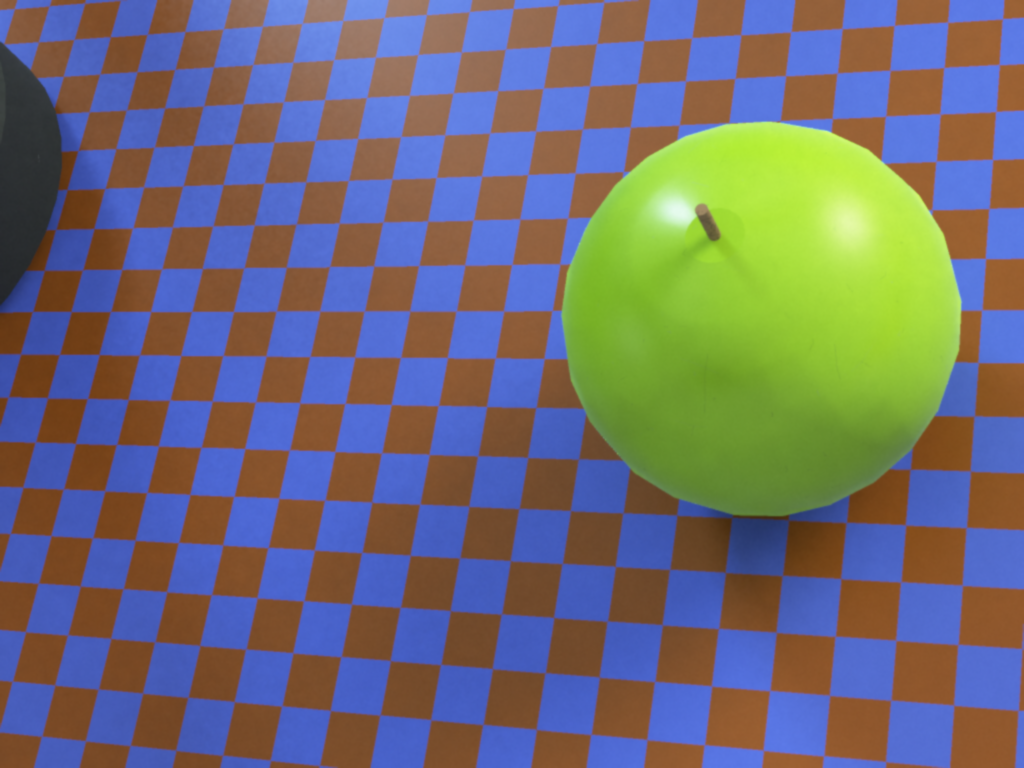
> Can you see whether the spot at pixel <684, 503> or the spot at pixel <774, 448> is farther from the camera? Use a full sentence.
Seen from the camera, of the spot at pixel <684, 503> and the spot at pixel <774, 448> the further one is the spot at pixel <684, 503>.
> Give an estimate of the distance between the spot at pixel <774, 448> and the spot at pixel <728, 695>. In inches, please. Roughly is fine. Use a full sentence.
Measured point to point, the spot at pixel <774, 448> and the spot at pixel <728, 695> are 3 in apart.
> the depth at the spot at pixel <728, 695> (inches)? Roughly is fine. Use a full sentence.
The camera is separated from the spot at pixel <728, 695> by 15 in.
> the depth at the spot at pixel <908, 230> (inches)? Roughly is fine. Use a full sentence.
Measured from the camera, the spot at pixel <908, 230> is 13 in away.
